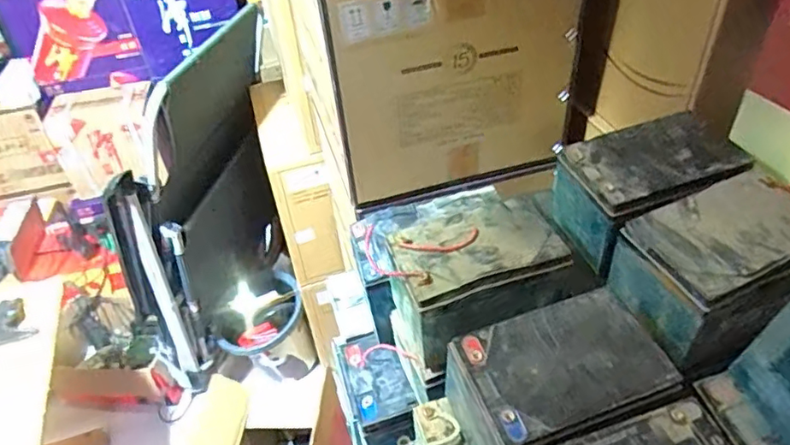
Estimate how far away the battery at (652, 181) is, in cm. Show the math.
Edges: (561, 229), (701, 123)
Physical size ~ 17.7 cm
Size in the image = sqrt((701 - 561)**2 + (229 - 123)**2) = 176 px
Focal length ~ 560 px
Distance from the camera = focal length * physical size / size in the image = 560 * 17.7 / 176 = 56.3 cm
